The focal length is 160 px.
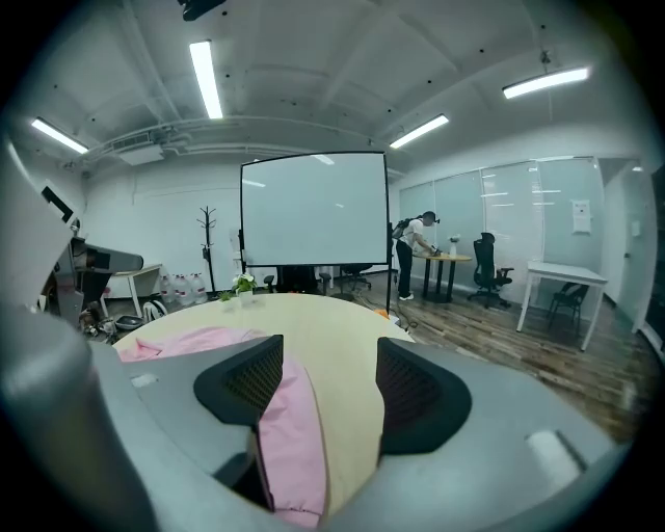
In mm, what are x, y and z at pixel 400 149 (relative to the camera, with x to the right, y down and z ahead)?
(1722, -2750, 3165)

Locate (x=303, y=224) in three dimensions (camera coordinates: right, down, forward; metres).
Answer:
(-0.199, -0.282, 1.176)

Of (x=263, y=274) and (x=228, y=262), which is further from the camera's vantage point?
(x=263, y=274)

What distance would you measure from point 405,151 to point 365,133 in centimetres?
109.0

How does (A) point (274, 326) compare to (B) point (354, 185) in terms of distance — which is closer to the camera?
(A) point (274, 326)

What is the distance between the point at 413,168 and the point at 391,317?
3732 mm

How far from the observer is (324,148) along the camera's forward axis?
3222mm

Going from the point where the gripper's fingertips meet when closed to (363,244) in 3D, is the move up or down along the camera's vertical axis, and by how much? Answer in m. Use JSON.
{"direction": "up", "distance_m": 0.184}

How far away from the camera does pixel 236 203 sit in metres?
2.683

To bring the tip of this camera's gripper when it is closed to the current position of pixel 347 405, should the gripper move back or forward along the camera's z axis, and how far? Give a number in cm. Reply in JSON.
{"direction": "forward", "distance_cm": 11.6}

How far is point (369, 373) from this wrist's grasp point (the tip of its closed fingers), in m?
0.287

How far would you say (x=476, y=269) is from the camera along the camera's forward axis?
205.6 centimetres

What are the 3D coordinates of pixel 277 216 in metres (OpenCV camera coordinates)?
(-0.407, -0.354, 1.173)

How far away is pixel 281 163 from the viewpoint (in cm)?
109.6

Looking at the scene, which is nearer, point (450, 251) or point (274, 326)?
point (274, 326)

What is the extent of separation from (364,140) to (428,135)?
158.6 cm

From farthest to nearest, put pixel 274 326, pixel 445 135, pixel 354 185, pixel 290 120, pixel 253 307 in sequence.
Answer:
1. pixel 445 135
2. pixel 290 120
3. pixel 354 185
4. pixel 253 307
5. pixel 274 326

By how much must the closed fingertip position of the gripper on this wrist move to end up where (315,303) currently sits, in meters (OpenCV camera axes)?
(-0.060, 0.141, 0.601)

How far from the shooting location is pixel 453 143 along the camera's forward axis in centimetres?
232.9

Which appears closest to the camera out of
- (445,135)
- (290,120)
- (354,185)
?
(354,185)

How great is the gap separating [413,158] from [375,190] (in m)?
3.582

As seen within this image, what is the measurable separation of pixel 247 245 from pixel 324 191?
2.500 feet

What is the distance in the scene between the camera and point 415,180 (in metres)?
3.438

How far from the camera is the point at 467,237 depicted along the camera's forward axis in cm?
249.1

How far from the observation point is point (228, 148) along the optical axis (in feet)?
6.928

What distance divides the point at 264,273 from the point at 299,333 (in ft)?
9.371

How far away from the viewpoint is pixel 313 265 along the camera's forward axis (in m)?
1.228
